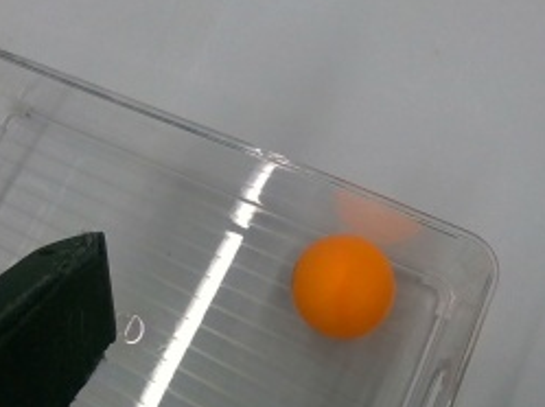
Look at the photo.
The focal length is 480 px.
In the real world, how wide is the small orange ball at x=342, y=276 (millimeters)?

That'd be about 38 mm.

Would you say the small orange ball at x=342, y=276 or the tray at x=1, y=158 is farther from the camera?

I think the tray.

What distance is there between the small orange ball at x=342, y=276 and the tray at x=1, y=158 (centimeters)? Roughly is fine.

It comes to 21 cm.

